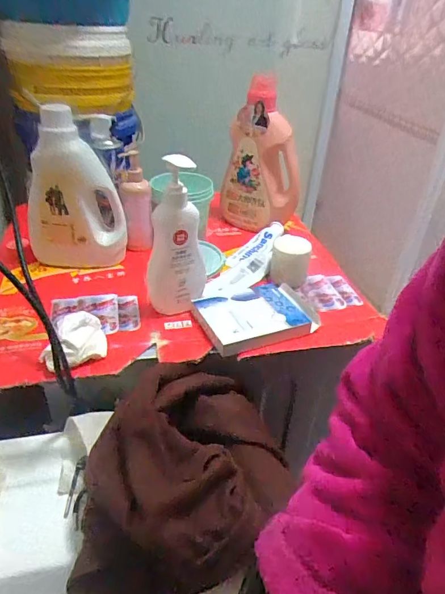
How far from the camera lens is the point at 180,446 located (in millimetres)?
508

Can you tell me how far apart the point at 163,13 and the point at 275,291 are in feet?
2.872

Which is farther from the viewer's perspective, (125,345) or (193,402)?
(125,345)

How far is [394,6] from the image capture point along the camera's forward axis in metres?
2.144

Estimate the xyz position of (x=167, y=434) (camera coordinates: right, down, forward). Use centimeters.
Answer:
(-6.5, 16.2, 51.0)

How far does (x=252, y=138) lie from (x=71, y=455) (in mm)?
659

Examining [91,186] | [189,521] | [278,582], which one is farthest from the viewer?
[91,186]

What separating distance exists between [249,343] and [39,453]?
1.031 ft

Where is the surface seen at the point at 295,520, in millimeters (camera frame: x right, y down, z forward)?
(49, 149, 290)

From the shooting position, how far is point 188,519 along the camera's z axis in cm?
42.2

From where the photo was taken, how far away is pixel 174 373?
0.573 meters

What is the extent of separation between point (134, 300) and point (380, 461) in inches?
20.59

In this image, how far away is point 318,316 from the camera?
2.333 feet

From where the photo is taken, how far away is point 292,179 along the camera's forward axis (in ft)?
3.073

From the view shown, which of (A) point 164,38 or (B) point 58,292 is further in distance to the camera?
(A) point 164,38

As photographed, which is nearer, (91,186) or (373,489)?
(373,489)

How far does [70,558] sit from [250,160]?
742 millimetres

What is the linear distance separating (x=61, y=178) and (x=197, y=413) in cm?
45.3

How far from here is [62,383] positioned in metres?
0.562

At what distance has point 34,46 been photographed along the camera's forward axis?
0.902 m

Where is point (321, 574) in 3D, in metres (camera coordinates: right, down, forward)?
(0.060, 0.167, 0.261)

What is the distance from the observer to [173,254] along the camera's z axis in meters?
0.648

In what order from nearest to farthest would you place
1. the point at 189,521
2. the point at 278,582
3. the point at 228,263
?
1. the point at 278,582
2. the point at 189,521
3. the point at 228,263
